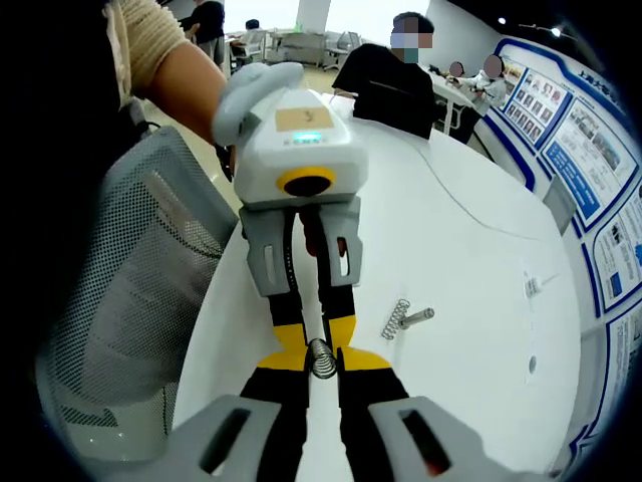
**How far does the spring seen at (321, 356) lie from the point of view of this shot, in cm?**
11.4 cm.

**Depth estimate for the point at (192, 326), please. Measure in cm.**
23.2 cm.

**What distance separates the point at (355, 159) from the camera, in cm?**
8.5 cm.

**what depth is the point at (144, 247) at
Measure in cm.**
16.1 cm.

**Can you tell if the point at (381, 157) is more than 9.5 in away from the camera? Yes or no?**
Yes.

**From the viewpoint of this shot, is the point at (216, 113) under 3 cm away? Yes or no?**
No.

